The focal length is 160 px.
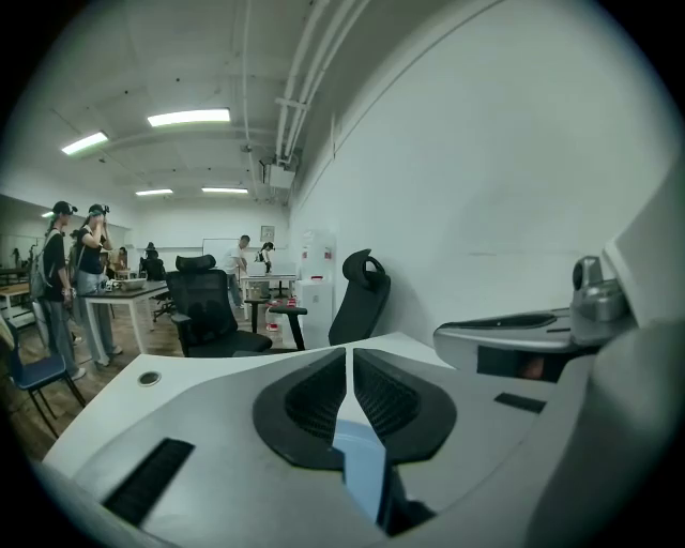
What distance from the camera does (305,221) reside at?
99.03 inches

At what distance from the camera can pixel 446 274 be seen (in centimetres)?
51.0

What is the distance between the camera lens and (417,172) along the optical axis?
1.955 feet

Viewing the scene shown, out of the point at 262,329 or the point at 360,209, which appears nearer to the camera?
the point at 360,209

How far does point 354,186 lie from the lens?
1105 mm

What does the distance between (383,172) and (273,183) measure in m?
3.456

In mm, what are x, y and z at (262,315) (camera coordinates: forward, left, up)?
(2729, 1548, -786)

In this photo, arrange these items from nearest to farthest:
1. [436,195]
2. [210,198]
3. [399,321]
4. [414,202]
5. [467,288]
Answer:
[467,288] → [436,195] → [414,202] → [399,321] → [210,198]

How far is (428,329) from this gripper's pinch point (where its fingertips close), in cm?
58.1

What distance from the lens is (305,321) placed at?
1351 mm

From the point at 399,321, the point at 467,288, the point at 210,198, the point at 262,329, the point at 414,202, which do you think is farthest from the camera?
the point at 210,198

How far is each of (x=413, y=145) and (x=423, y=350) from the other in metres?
0.847

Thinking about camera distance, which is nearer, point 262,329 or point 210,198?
point 262,329

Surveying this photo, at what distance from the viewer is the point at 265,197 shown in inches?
165.46

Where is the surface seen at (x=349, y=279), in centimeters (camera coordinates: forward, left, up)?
(92.0, -1.4, -4.2)

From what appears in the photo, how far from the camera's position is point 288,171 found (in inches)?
113.82

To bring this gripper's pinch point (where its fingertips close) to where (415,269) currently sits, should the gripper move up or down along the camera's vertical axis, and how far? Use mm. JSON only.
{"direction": "up", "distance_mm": 67}

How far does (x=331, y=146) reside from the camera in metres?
1.515

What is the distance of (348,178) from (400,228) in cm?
76.7

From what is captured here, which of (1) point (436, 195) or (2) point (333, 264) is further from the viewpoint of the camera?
(2) point (333, 264)

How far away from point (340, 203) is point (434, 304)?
1109 millimetres

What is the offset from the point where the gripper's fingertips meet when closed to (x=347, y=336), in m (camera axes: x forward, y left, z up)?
(0.613, 0.007, -0.245)

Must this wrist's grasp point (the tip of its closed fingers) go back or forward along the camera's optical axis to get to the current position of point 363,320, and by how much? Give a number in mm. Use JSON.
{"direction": "forward", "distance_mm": 531}

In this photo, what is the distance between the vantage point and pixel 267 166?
8.941ft

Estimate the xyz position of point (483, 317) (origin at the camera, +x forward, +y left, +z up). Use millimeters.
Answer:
(390, -405, -134)

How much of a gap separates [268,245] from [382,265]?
402.3cm

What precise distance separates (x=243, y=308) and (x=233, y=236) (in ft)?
8.026
